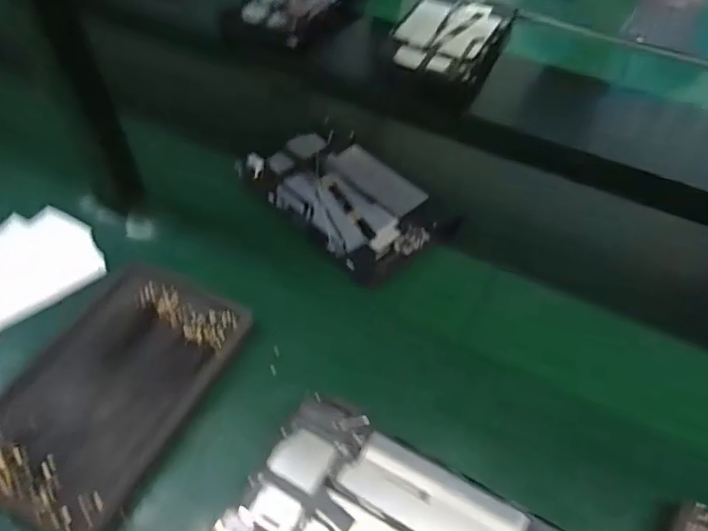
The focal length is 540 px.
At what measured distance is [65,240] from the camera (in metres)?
0.635

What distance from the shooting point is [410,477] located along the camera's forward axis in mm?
413

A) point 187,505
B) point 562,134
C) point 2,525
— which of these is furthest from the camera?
point 562,134

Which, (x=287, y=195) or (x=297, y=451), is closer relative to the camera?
(x=297, y=451)

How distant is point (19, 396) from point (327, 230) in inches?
13.34

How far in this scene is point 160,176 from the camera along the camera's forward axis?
0.612 m

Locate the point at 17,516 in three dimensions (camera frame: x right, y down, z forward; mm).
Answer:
(-251, 186, 373)

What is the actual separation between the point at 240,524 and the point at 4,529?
167mm

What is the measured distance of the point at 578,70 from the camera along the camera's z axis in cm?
130.9

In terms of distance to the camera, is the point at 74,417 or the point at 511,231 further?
the point at 511,231

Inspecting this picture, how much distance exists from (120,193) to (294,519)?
0.387m

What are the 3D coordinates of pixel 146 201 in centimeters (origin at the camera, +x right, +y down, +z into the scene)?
(-23.4, -7.0, 60.2)

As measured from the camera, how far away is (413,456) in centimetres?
42.5

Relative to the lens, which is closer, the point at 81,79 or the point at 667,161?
the point at 81,79

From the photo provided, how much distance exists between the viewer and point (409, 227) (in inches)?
23.89

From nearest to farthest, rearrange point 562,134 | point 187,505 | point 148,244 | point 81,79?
1. point 187,505
2. point 81,79
3. point 148,244
4. point 562,134

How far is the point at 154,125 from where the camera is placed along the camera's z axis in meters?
0.590

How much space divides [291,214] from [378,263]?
0.113m

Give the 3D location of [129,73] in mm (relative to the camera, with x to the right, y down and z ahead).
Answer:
(-226, -189, 545)

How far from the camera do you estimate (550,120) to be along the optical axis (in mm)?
1394

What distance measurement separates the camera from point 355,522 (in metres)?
0.387

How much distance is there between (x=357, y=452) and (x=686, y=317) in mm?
947

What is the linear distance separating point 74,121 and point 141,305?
183 millimetres
